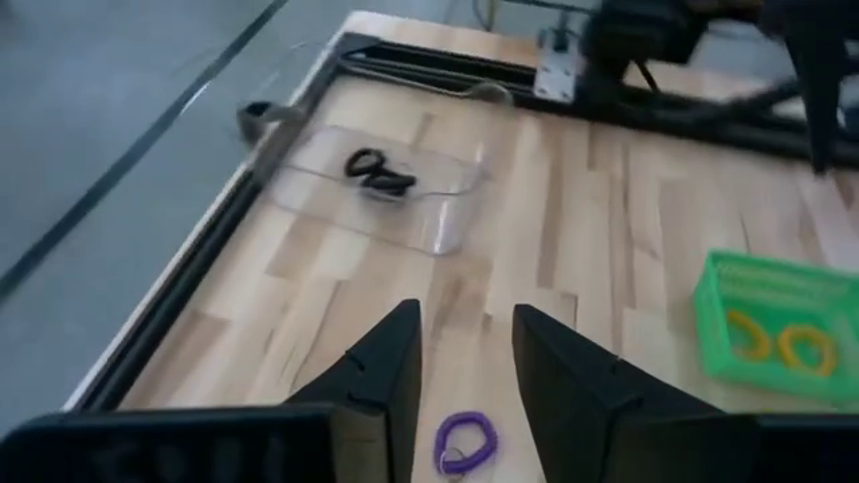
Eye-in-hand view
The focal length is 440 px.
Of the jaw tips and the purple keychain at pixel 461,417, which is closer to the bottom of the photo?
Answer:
The purple keychain at pixel 461,417 is closer to the bottom edge than the jaw tips.
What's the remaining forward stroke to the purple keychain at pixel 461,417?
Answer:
18.7 centimeters ahead.
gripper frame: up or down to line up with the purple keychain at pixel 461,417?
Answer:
Shift down.
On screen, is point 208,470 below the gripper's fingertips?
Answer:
Yes.
